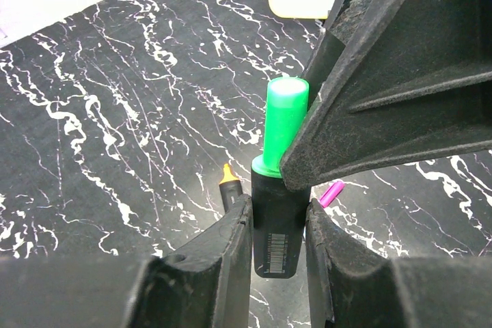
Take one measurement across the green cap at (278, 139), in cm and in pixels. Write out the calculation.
Physical size ≈ 4.0 cm
Opposite edges: (271, 176), (291, 77)
Size in the image = √((291 - 271)² + (176 - 77)²) = 101 px
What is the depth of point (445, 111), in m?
0.098
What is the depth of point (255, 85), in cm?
45.6
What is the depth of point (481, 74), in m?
0.085
